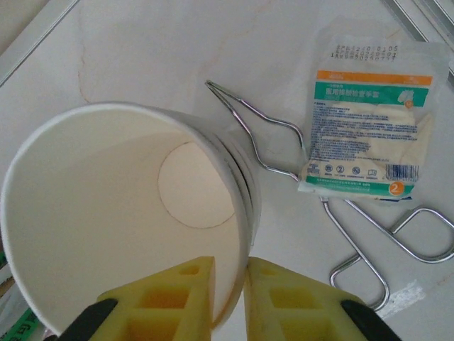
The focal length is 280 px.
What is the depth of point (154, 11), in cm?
24.3
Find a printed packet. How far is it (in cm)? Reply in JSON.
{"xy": [377, 85], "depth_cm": 20.6}
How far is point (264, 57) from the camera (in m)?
0.23
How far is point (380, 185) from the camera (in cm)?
20.7
